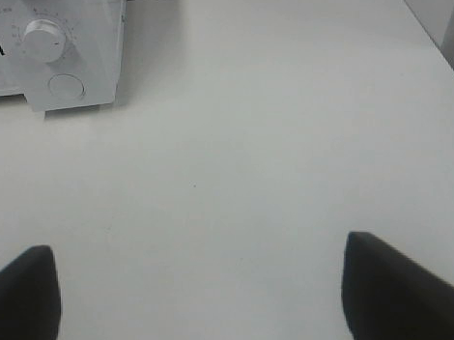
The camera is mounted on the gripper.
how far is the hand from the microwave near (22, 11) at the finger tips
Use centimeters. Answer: Close to 37.5 centimeters.
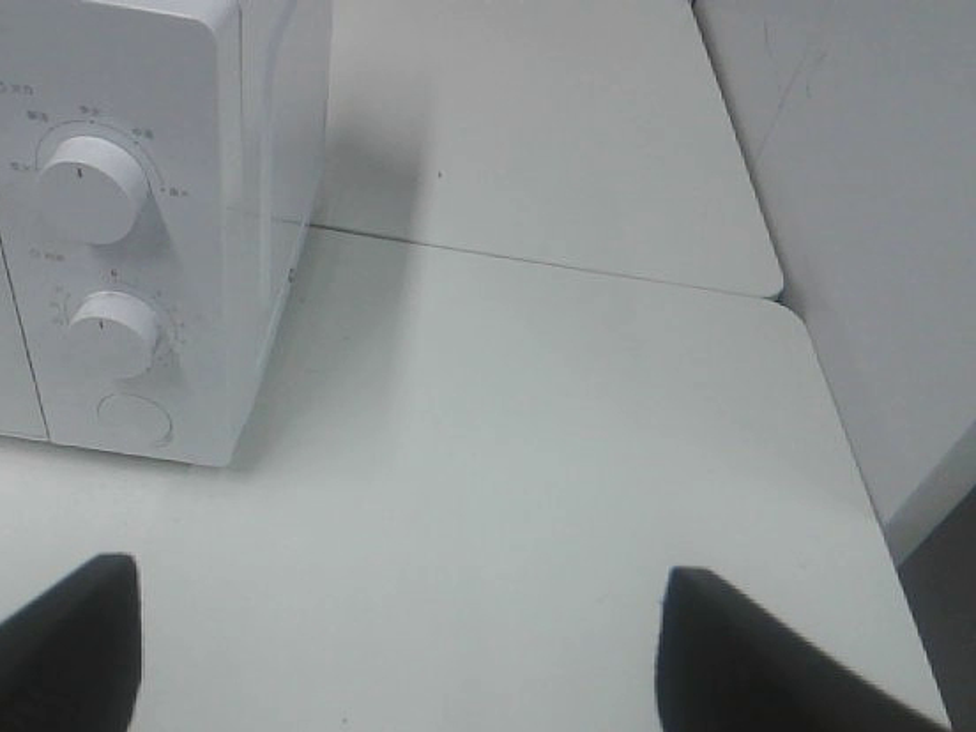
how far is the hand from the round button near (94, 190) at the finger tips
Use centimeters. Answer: Close to 24.8 centimeters.
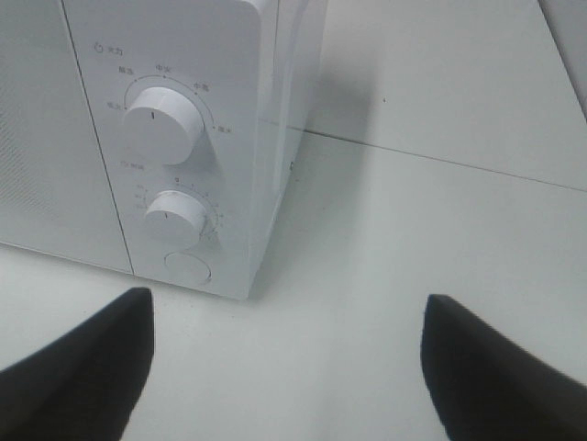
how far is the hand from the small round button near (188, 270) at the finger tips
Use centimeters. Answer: Close to 22.7 centimeters.
